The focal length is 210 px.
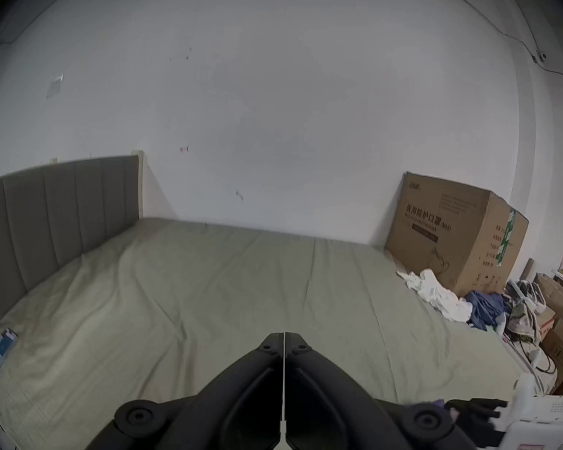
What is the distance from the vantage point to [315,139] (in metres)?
1.028

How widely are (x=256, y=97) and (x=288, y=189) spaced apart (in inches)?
20.49

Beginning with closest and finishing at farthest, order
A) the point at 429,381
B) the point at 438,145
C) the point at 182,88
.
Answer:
the point at 429,381, the point at 182,88, the point at 438,145

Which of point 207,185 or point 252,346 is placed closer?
point 252,346

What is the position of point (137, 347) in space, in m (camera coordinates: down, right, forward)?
(0.235, -0.293, 0.299)

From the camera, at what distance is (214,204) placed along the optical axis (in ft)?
3.607

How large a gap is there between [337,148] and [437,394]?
1.108 meters

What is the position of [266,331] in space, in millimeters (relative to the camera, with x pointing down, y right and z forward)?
(240, -35, 429)

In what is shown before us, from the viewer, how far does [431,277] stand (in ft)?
2.368

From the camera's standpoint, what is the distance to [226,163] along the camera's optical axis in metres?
1.043

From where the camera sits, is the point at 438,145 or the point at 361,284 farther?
the point at 438,145

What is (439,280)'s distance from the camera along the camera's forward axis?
0.719m

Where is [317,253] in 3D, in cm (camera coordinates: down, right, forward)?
(12.8, 16.4, 92.7)

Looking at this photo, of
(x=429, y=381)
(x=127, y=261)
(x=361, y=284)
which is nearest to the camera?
(x=429, y=381)

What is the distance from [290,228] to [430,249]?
0.747m

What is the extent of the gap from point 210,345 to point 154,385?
14.4 cm

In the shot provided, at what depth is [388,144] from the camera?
1.043 m

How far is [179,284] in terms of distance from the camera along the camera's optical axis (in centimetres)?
53.7

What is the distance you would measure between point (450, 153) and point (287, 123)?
3.645 feet

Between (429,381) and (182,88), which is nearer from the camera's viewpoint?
(429,381)

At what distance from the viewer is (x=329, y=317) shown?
0.503 meters

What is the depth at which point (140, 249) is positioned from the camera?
68.3 cm

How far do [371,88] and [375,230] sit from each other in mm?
855
